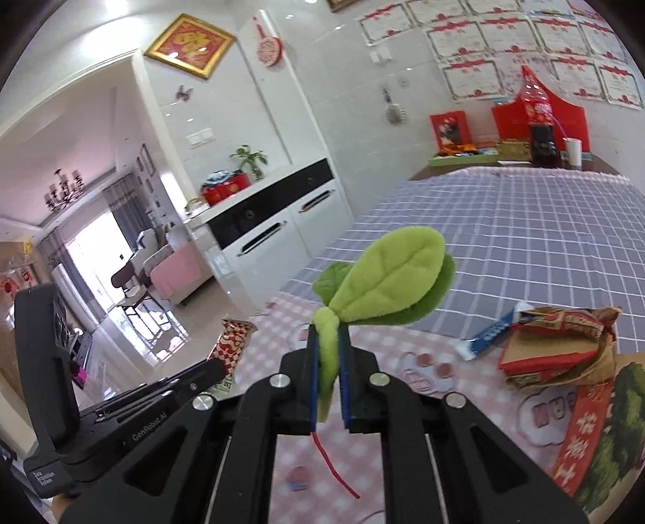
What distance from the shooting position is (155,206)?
3963mm

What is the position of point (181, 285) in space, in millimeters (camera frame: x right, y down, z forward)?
(-1610, 177, 2458)

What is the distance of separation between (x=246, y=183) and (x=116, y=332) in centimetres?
352.7

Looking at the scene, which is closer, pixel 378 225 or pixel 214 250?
pixel 378 225

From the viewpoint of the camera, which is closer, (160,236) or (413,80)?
(413,80)

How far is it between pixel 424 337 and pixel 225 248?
3.260 ft

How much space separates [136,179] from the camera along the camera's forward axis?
413.1 centimetres

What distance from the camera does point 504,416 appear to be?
141mm

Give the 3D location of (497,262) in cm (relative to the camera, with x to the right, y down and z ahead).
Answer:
(25.3, -1.1, 30.0)

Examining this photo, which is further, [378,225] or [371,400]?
[378,225]

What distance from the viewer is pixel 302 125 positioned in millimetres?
1418

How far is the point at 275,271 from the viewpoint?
1.266 metres

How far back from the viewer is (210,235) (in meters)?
1.021

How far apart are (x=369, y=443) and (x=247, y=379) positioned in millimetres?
184

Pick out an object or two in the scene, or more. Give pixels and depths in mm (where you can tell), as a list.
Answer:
- cola bottle (540, 121)
- blue-white wrapper (489, 333): 209 mm
- green plush leaf (387, 278): 104 mm

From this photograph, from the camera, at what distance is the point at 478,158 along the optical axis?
714 millimetres

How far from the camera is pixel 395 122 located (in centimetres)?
108.7

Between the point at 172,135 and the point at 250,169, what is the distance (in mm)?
537
